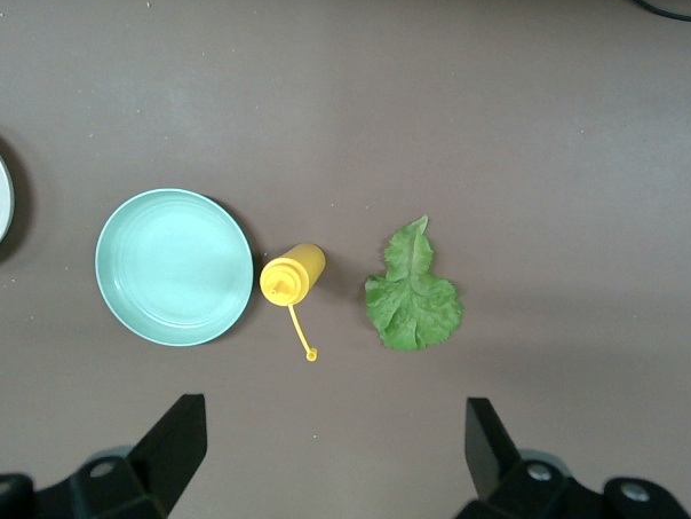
If a tool must reach the yellow squeeze bottle at (x=288, y=277) from the side facing the leaf, is that left or right, from the camera's view?
Right.
Which has fewer pixel columns between it and the image's left edge: the leaf or the yellow squeeze bottle at (x=288, y=277)?
The yellow squeeze bottle.
